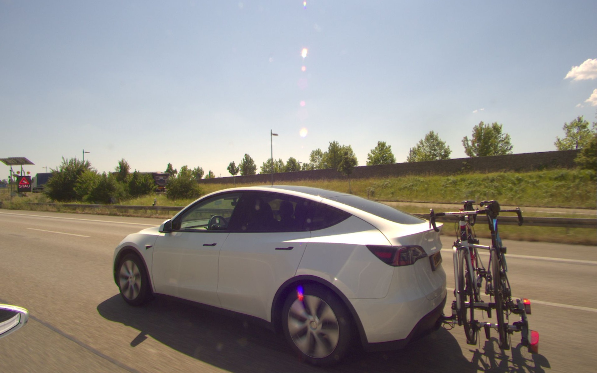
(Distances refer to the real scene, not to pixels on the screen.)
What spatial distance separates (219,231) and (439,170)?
3642cm

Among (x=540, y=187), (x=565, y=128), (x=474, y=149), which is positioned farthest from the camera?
(x=565, y=128)

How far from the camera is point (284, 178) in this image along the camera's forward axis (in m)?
53.0

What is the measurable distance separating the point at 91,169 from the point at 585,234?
49.9m

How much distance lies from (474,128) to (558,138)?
22.6 meters

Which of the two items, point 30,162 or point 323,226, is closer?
point 323,226

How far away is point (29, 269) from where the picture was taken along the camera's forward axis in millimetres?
6353

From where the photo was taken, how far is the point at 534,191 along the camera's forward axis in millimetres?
26187

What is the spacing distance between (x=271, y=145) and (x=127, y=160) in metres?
21.2

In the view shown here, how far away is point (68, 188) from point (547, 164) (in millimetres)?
53785

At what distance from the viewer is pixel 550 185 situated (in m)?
26.2

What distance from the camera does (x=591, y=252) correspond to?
829 centimetres

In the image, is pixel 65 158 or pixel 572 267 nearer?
pixel 572 267

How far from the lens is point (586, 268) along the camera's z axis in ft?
21.5

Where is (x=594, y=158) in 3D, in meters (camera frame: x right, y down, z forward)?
(22.33, -2.47, 23.08)

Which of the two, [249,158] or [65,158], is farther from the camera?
[249,158]

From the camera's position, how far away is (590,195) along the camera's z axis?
926 inches

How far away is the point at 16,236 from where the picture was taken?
11545 millimetres

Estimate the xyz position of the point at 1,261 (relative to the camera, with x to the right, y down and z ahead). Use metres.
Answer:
(-7.03, 1.57, 7.21)

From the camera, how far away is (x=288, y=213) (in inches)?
123

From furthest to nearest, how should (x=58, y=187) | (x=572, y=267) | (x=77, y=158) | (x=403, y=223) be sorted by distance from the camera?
(x=77, y=158)
(x=58, y=187)
(x=572, y=267)
(x=403, y=223)

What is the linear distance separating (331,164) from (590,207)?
3221cm

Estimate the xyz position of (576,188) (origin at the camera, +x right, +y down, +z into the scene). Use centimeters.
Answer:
(2264, -32, 2490)
